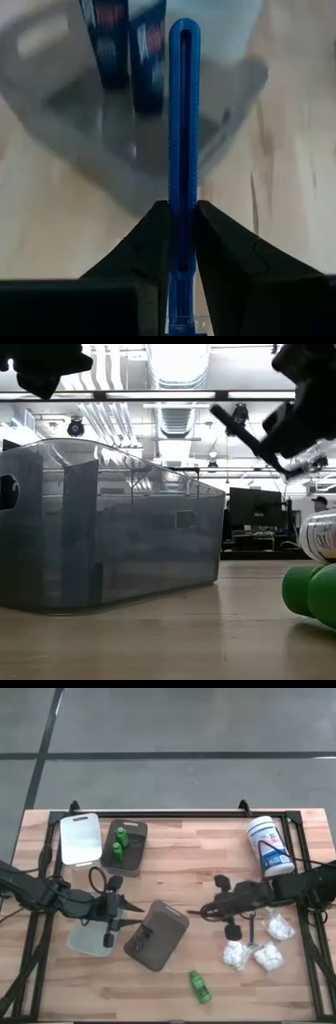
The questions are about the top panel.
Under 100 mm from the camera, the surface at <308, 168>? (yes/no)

No.

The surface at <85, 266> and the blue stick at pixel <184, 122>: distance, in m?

~0.164 m.

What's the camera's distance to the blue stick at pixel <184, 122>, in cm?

~9.3 cm.

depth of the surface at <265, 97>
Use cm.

~32.4 cm.

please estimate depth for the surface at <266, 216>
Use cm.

~24.7 cm.

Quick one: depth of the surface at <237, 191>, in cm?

~25.8 cm.

